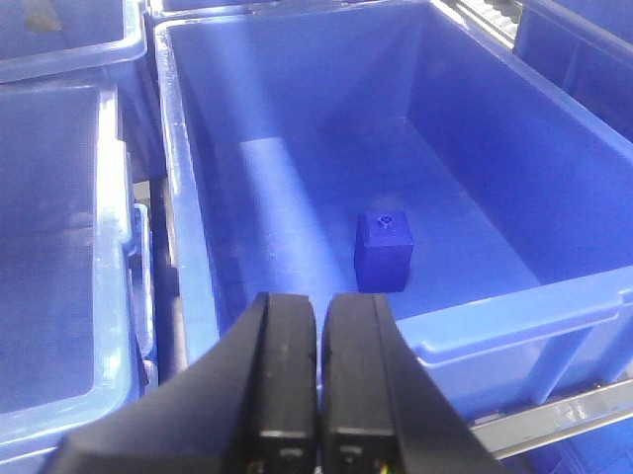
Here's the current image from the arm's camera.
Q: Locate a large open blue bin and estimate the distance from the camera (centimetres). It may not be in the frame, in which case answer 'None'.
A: <495, 331>, 26.1 cm
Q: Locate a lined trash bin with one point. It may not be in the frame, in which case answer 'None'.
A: None
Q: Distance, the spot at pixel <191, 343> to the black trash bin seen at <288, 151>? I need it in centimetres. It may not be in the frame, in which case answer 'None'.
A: None
